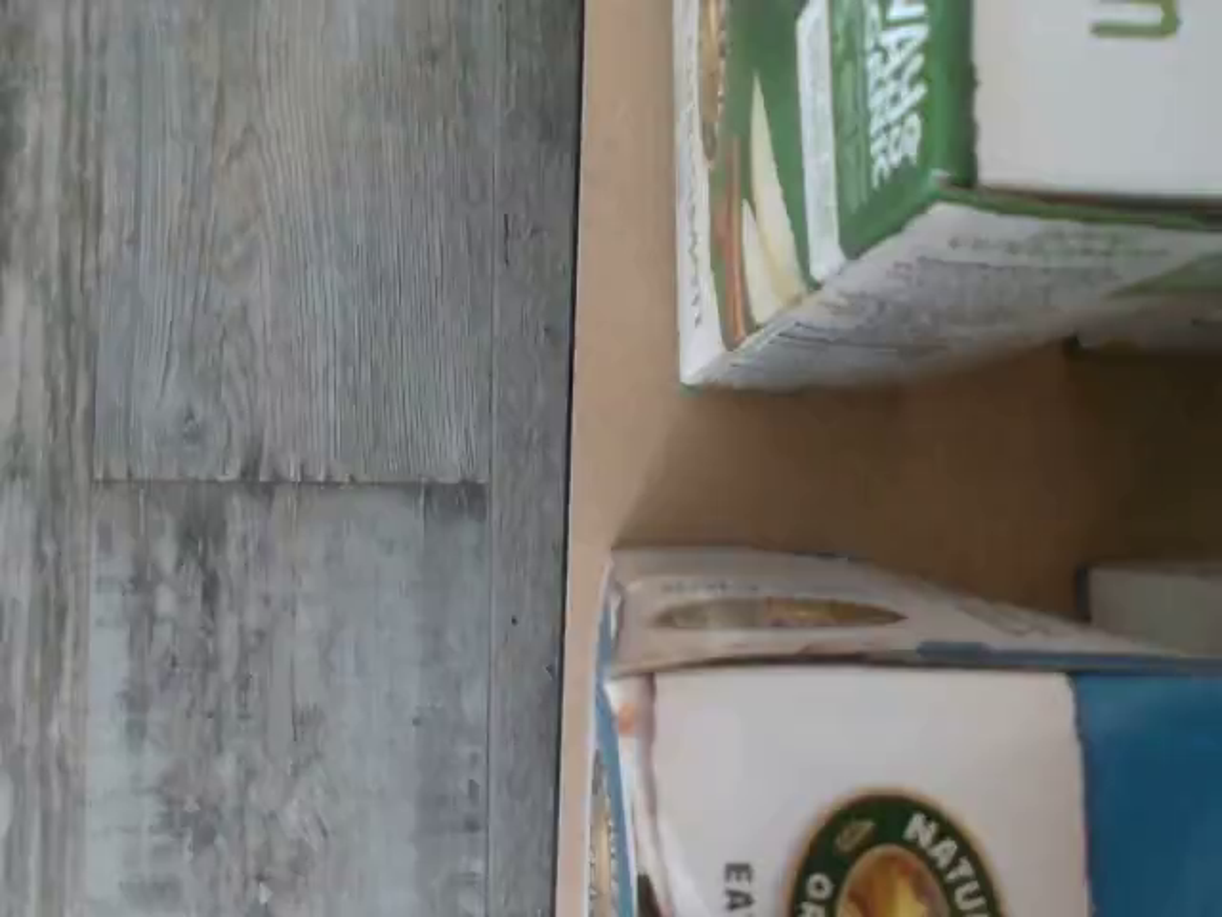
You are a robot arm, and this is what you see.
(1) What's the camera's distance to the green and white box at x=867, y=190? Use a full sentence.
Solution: The green and white box at x=867, y=190 sits 14 cm from the camera.
